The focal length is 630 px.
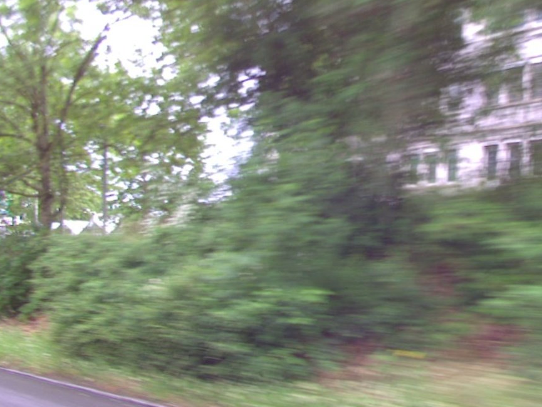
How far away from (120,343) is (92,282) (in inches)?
64.1

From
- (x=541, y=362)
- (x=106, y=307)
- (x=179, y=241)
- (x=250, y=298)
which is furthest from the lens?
(x=179, y=241)

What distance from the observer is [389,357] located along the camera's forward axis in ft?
24.9

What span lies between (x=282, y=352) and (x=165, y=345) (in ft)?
7.79

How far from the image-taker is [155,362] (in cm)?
972

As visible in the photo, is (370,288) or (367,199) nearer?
(370,288)

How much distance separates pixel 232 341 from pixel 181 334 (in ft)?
2.28

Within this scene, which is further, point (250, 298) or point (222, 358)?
point (222, 358)

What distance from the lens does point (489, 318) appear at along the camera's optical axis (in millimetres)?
7099

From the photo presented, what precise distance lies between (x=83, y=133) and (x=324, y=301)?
824 inches

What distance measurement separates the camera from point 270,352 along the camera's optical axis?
310 inches

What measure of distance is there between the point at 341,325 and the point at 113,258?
5.13 metres

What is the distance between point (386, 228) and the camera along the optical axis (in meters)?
12.5

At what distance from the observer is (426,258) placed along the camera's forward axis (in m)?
10.2

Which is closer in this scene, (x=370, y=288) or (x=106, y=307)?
(x=370, y=288)

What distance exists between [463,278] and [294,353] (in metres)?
2.86

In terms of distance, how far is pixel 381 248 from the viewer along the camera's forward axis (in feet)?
34.9

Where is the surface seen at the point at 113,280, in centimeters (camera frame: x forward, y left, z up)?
(1164, 277, -136)

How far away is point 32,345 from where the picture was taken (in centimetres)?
1251

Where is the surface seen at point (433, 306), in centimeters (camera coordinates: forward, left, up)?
(787, -212, -129)

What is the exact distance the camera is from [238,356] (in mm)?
8324

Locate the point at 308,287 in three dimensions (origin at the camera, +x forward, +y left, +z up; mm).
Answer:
(7716, -469, -1008)

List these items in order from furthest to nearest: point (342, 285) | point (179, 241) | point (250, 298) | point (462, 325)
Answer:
point (179, 241) > point (342, 285) > point (250, 298) > point (462, 325)
